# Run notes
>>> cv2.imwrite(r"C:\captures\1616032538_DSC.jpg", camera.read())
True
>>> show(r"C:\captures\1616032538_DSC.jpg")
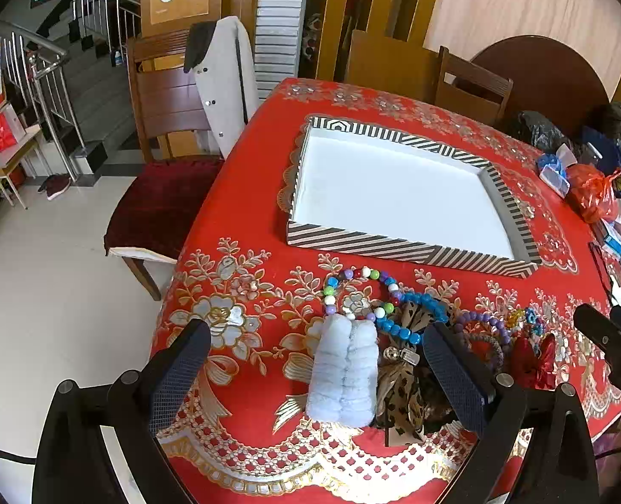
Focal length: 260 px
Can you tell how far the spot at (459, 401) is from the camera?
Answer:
Roughly 2.7 inches
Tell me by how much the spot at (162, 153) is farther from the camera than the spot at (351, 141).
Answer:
Roughly 32.1 inches
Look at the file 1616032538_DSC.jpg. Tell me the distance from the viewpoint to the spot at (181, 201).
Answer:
Roughly 28.1 inches
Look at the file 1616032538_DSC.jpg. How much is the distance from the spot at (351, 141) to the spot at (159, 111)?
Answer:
Roughly 29.5 inches
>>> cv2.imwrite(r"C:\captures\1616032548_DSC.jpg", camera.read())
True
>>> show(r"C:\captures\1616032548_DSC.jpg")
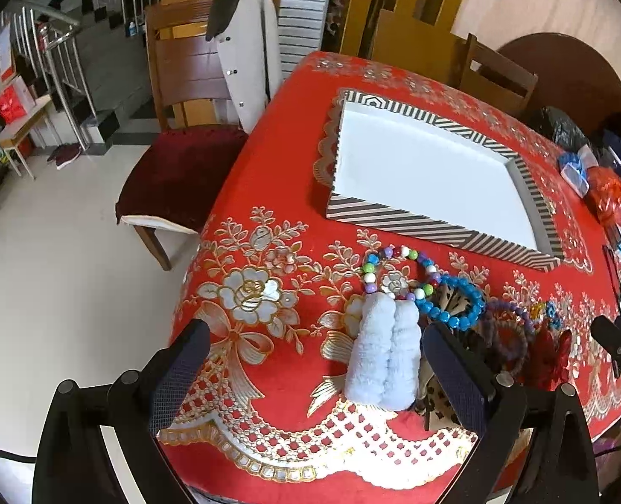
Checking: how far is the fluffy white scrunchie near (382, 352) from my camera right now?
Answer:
Roughly 6.3 inches
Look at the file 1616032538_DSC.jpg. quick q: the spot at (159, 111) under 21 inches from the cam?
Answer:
Nope
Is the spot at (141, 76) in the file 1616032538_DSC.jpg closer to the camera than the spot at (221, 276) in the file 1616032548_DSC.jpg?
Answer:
Nope
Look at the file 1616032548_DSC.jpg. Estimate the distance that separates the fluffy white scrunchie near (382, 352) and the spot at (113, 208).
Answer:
Roughly 58.8 inches
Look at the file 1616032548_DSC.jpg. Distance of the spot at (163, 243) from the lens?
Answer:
Roughly 41.1 inches
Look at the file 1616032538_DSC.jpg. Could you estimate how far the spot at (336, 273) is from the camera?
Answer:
Roughly 9.9 inches
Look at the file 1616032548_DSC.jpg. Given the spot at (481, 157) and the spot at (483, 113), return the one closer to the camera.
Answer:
The spot at (481, 157)
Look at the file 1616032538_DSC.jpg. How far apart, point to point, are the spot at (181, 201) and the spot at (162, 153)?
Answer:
Roughly 29.6 inches
